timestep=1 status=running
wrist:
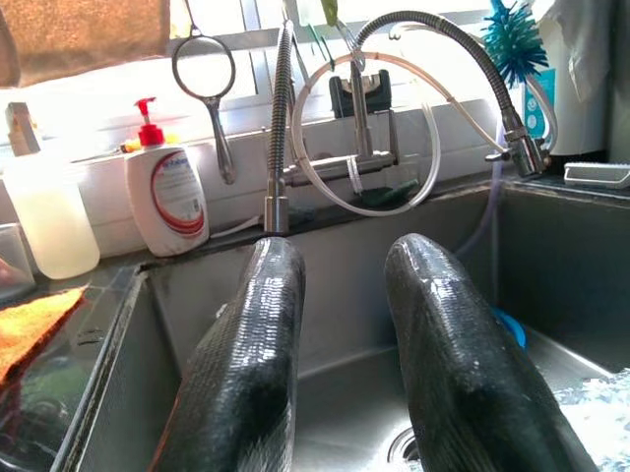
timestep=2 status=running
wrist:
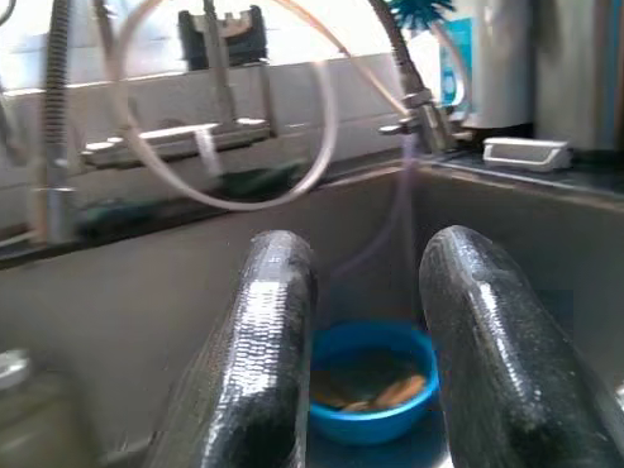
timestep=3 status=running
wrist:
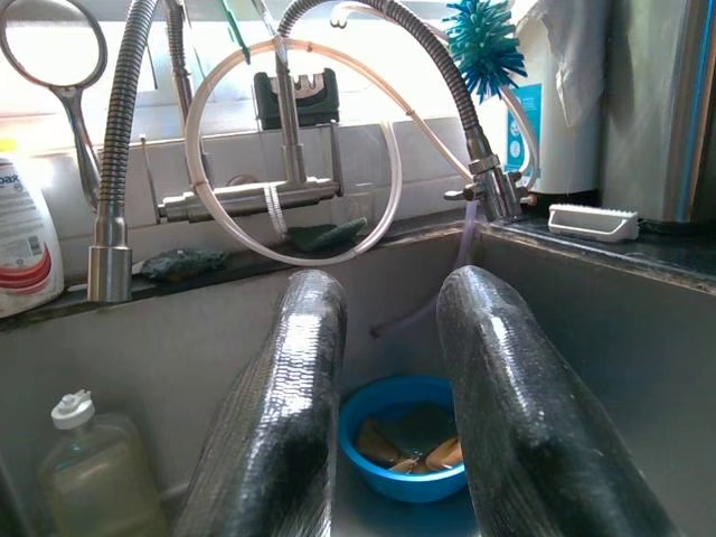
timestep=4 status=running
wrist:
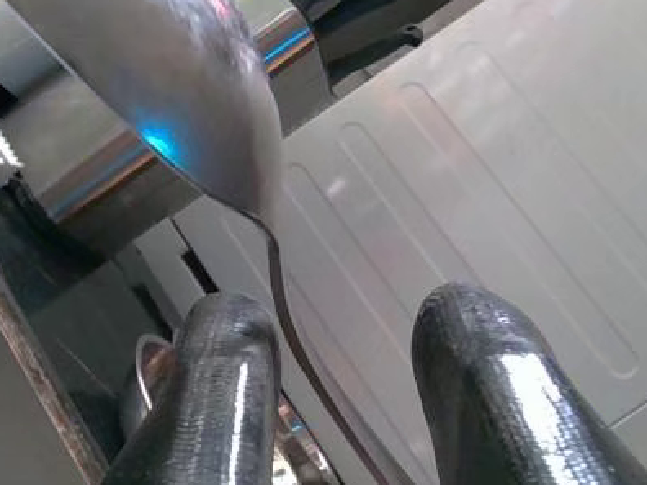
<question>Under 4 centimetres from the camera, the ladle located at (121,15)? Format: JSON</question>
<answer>{"answer": false}</answer>
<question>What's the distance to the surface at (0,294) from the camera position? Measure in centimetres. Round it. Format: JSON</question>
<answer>{"answer_cm": 33}</answer>
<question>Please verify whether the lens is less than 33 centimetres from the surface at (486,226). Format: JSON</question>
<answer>{"answer": false}</answer>
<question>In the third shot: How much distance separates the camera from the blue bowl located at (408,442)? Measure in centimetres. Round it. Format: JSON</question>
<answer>{"answer_cm": 48}</answer>
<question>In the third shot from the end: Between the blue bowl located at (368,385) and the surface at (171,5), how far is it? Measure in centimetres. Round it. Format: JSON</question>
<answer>{"answer_cm": 43}</answer>
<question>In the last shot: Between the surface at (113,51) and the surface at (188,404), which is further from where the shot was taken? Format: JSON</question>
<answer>{"answer": "surface at (113,51)"}</answer>
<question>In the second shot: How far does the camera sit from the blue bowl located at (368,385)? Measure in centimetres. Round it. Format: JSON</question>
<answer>{"answer_cm": 53}</answer>
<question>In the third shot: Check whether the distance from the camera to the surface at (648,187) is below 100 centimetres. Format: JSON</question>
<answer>{"answer": true}</answer>
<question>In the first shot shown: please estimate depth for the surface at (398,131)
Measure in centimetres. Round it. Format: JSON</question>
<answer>{"answer_cm": 59}</answer>
